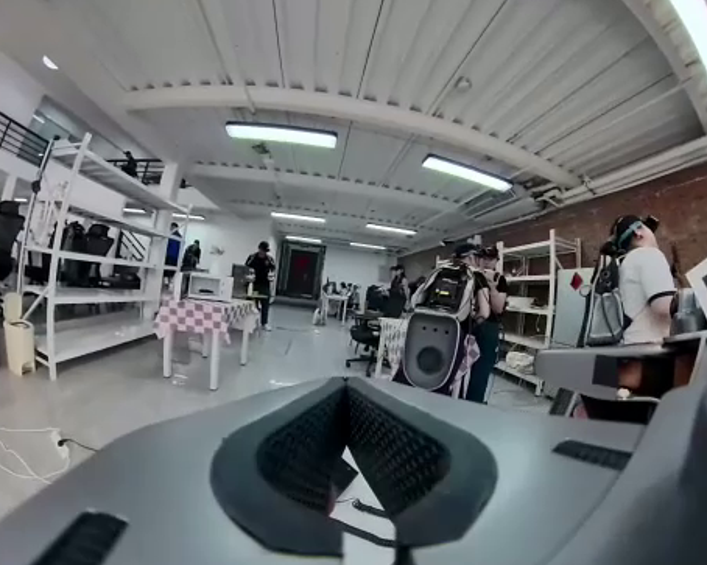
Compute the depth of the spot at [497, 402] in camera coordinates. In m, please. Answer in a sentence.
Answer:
The spot at [497, 402] has a depth from the camera of 2.27 m.
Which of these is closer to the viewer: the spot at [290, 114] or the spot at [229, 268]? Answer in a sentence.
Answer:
Between the spot at [290, 114] and the spot at [229, 268], the one that comes first in depth is the spot at [290, 114].
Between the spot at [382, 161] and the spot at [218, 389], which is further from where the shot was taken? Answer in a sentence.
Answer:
For the spot at [218, 389] versus the spot at [382, 161], the deeper object is the spot at [382, 161].
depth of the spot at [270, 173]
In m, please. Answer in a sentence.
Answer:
Judging by eye, the spot at [270, 173] is 3.66 m from the camera.
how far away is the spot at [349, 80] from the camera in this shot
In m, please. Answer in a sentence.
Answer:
The distance from the camera to the spot at [349, 80] is 1.70 m.
